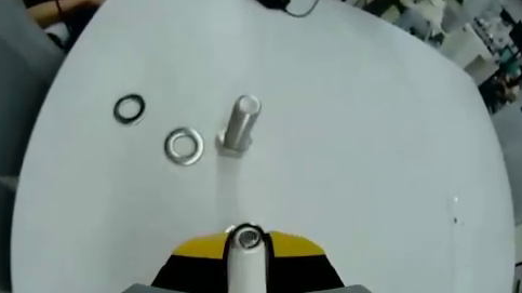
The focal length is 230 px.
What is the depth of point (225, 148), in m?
0.208
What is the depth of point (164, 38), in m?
0.267
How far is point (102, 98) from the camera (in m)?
0.212
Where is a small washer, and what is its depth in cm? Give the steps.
Location: (179, 133)
Opposite edges: (170, 132), (197, 159)
Size in the image = √((197 − 170)² + (159 − 132)²) = 38 px
Physical size ≈ 3.6 cm
Depth = focal length × physical size ÷ size in the image = 230 × 3.6 ÷ 38 = 21.8 cm
